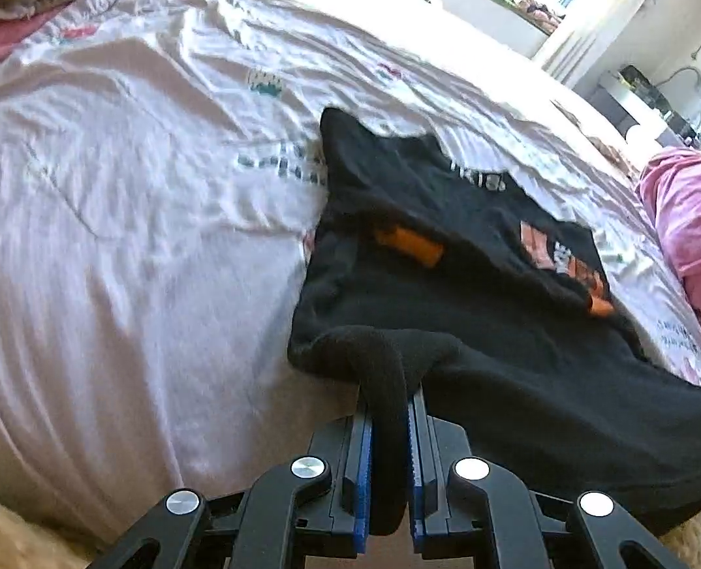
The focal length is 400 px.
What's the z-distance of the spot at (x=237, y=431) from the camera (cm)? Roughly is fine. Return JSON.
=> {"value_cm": 19}
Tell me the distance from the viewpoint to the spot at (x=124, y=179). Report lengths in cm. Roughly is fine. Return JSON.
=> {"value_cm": 25}
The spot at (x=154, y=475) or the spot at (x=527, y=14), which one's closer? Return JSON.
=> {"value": "spot at (x=154, y=475)"}
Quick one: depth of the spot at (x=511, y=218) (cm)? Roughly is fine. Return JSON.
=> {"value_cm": 43}
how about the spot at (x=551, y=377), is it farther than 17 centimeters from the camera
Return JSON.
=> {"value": true}
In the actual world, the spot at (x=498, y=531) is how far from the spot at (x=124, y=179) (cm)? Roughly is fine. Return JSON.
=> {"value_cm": 30}
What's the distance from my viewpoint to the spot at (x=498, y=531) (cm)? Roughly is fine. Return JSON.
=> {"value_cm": 5}
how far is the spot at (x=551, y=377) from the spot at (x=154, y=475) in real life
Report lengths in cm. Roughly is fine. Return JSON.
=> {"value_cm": 29}
